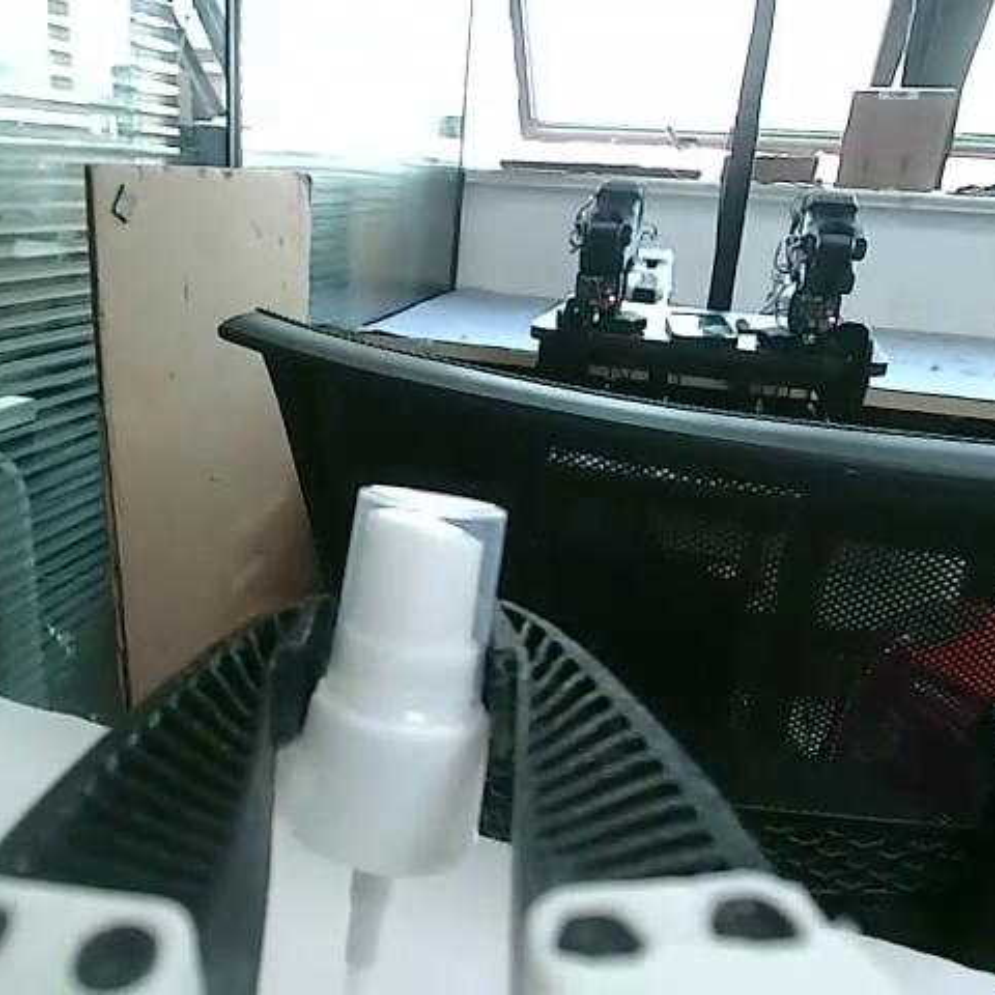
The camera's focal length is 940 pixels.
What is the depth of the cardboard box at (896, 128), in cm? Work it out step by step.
True span ≈ 20.0 cm
Edge pixels: (894, 187), (899, 88)
Span in pixels = √((899 − 894)² + (187 − 88)²) = 99 px
Depth = focal length × true span / span in pixels = 940 × 20.0 / 99 = 189.9 cm
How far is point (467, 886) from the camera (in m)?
0.410
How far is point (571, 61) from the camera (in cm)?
216.7
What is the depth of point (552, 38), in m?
2.166
